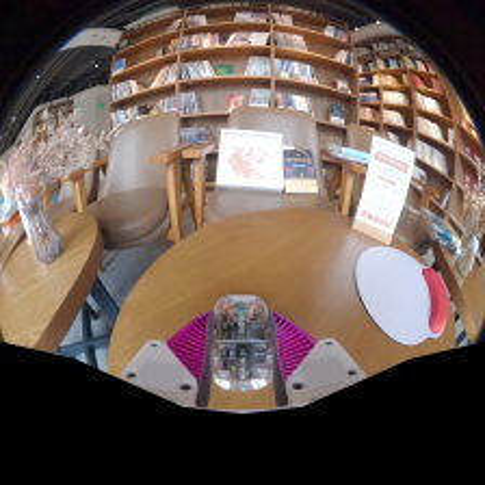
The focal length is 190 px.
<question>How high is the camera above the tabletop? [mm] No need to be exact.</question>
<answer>198 millimeters</answer>
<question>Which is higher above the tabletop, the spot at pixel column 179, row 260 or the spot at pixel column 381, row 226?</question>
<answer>the spot at pixel column 381, row 226</answer>
